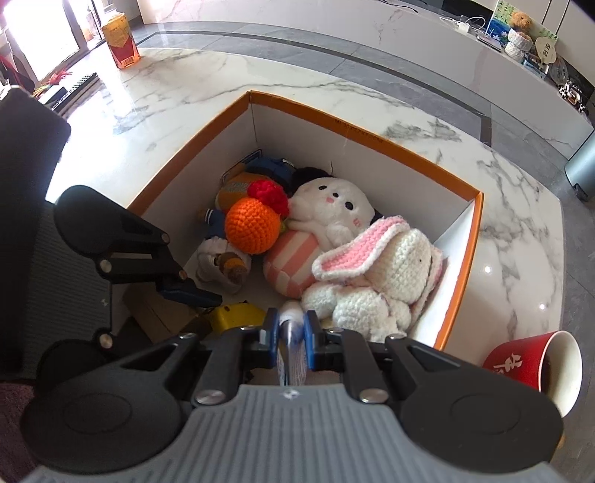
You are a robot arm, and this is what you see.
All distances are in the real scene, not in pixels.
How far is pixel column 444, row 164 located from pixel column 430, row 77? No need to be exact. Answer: approximately 122 centimetres
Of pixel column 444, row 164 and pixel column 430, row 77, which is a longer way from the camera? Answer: pixel column 430, row 77
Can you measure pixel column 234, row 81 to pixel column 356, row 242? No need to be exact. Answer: approximately 38 centimetres
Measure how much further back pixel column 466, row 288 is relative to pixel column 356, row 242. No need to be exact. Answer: approximately 6 centimetres
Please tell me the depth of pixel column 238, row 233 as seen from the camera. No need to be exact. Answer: approximately 19 centimetres
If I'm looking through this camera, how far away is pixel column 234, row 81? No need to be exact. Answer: approximately 41 centimetres
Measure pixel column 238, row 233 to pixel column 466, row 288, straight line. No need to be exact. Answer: approximately 24 centimetres
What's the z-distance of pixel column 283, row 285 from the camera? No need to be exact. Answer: approximately 21 centimetres
